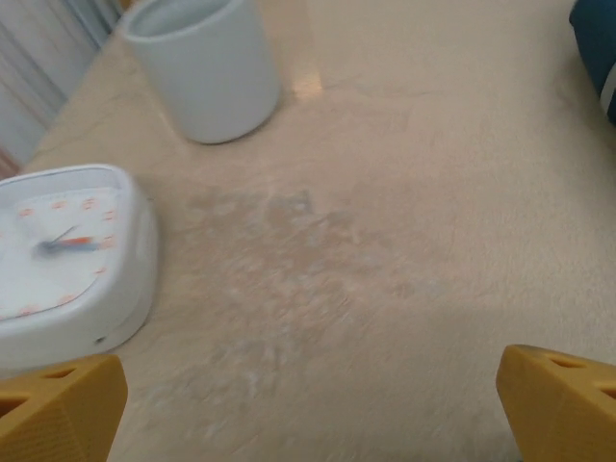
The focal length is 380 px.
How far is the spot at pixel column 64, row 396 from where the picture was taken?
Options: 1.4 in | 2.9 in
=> 2.9 in
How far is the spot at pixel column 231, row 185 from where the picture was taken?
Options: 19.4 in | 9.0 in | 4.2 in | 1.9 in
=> 9.0 in
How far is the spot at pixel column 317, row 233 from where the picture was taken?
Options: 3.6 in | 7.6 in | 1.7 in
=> 7.6 in
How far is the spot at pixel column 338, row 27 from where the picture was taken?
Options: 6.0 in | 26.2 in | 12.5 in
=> 12.5 in
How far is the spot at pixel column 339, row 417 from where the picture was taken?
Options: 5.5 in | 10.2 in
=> 5.5 in
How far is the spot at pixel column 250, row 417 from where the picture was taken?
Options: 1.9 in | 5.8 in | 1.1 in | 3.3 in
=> 5.8 in
